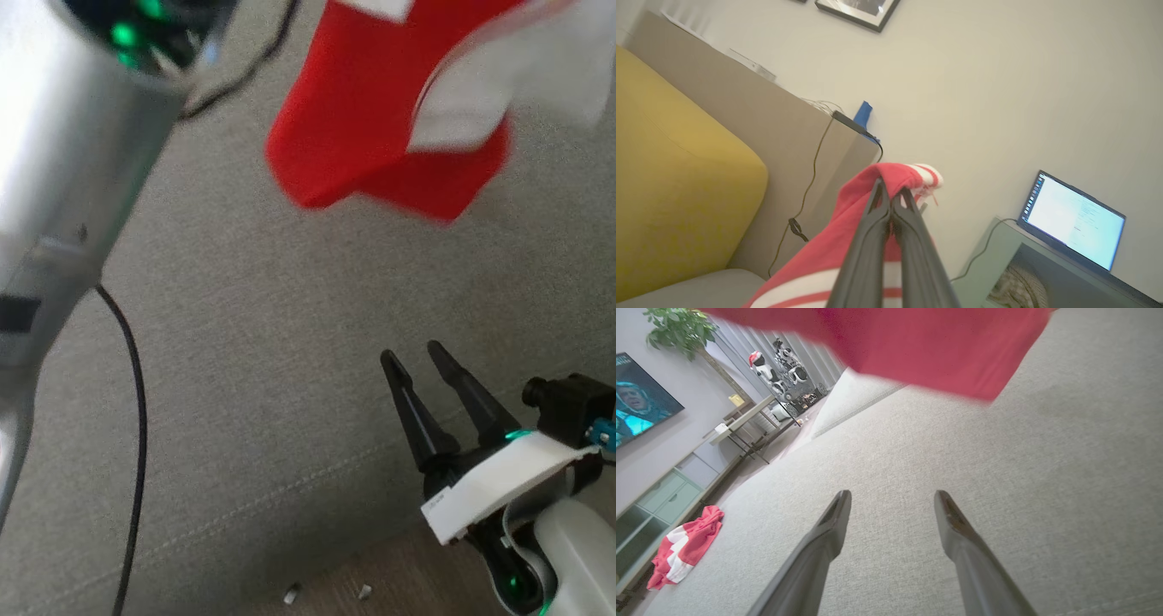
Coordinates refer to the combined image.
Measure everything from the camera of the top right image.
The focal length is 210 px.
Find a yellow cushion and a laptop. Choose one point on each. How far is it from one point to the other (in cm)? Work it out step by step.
Yellow cushion: pixel (672, 179), depth ≈ 43.6 cm
Laptop: pixel (1073, 218), depth ≈ 72.1 cm
Offset across the image ≈ 114.1 cm
Depth offset = 72.1 − 43.6 = 28.5 cm
Distance = √(offset across the image² + depth offset²) = √(114.1² + 28.5²) = 117.6 cm
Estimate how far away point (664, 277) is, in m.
0.491
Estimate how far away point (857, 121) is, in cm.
91.2
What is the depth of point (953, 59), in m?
0.910
